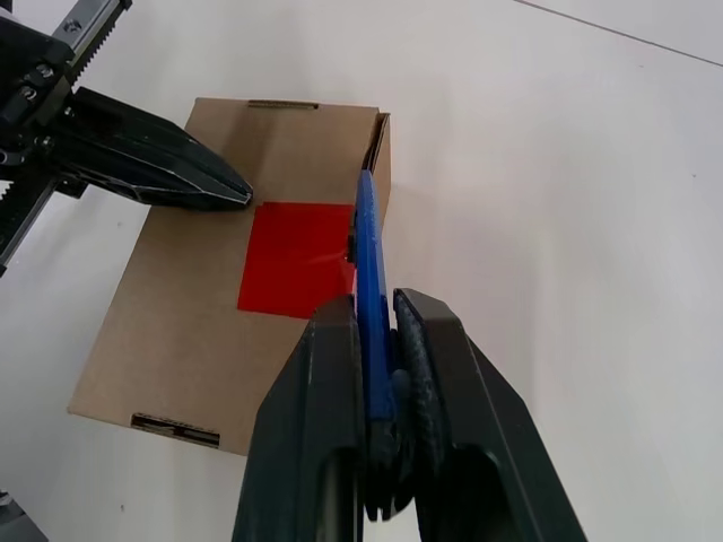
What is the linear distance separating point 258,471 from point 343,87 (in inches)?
10.26

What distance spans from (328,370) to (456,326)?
24mm

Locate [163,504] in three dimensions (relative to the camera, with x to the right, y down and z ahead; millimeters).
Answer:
(-86, 106, 196)

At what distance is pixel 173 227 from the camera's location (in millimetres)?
174

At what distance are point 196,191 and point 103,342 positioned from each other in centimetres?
6.5

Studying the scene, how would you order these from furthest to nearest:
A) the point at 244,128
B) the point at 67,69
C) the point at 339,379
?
the point at 244,128, the point at 67,69, the point at 339,379

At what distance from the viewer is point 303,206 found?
170 mm

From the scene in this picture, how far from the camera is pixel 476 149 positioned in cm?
24.3

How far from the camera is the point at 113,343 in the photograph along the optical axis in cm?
15.9

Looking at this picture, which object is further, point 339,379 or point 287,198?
point 287,198

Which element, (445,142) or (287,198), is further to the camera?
(445,142)

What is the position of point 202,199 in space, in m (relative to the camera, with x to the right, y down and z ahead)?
(-0.057, -0.026, 0.165)

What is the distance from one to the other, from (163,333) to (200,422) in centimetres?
3.7

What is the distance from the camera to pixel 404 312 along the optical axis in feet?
0.273

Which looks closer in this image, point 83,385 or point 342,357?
point 342,357

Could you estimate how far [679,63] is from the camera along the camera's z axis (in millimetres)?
247

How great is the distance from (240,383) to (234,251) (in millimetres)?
50

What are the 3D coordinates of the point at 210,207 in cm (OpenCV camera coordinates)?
(-5.6, -2.4, 17.2)

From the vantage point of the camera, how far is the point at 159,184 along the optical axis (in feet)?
0.522

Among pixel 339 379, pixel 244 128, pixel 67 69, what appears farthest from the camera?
pixel 244 128

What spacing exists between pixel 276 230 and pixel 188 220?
0.123 ft

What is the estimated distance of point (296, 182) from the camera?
0.577 ft

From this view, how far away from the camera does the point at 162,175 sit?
0.157 metres
